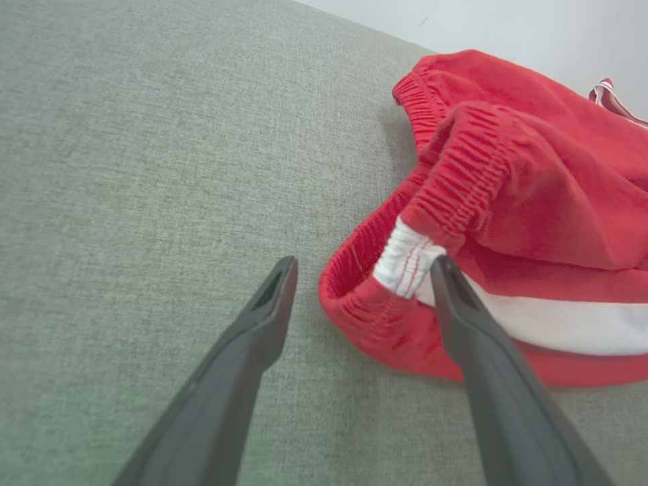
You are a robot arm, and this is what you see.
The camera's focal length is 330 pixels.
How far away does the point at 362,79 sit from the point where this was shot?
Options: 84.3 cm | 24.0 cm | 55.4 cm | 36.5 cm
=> 24.0 cm
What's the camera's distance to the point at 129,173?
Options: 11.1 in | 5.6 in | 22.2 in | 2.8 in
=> 5.6 in
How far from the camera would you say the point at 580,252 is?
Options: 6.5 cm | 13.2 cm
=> 13.2 cm
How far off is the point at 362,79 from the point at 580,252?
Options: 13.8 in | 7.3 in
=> 7.3 in
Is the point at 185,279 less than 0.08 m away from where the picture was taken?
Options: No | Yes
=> No
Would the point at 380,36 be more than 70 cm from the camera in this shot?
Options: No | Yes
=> No
